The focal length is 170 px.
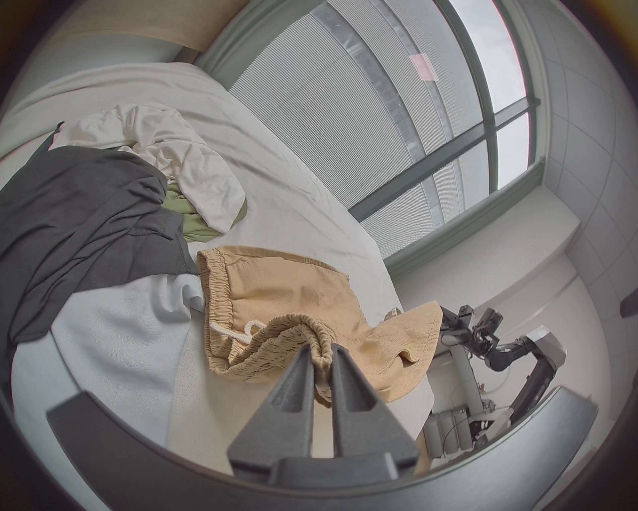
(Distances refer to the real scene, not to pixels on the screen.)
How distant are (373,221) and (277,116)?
1.150 meters

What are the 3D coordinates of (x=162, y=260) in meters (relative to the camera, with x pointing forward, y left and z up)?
(0.142, 0.163, -0.004)

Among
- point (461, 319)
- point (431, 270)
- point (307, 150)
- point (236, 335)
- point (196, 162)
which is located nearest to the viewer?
point (236, 335)

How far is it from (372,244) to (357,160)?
2.272ft

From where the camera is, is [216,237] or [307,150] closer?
[216,237]

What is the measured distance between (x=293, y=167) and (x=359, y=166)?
2.242 feet

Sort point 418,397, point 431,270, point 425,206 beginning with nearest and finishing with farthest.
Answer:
point 418,397
point 425,206
point 431,270

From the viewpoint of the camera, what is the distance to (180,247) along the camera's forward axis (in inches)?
6.86

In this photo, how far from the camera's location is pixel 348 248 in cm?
78.2

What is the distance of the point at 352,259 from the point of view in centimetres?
74.2

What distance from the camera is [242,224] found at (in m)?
0.313

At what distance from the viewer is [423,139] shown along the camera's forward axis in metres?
1.095

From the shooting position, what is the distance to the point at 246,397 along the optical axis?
0.533ft

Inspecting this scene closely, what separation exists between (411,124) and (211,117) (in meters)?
1.330

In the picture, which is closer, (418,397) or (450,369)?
(418,397)

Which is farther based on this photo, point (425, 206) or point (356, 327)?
point (425, 206)

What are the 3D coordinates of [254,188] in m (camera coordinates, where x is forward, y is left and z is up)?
(0.400, 0.160, 0.169)

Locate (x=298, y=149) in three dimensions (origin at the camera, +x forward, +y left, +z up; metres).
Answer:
(1.073, 0.136, 0.736)

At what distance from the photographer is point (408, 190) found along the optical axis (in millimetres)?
1340

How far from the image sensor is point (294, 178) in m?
0.696

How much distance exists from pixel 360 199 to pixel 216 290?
1.477 meters

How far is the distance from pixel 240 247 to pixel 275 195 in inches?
10.67

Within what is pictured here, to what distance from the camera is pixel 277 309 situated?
0.239m
